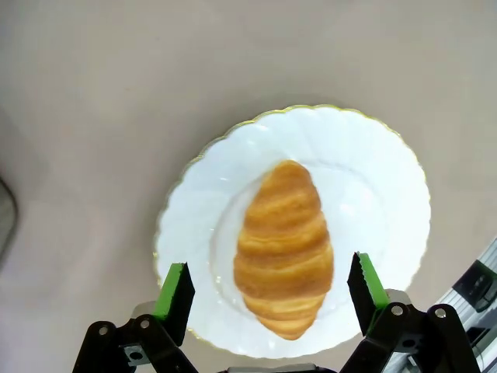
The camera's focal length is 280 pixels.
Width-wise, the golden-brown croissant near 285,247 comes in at 0.065 m.
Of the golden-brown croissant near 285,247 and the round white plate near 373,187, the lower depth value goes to the golden-brown croissant.
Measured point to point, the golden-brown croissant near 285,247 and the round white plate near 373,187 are 0.085 m apart.
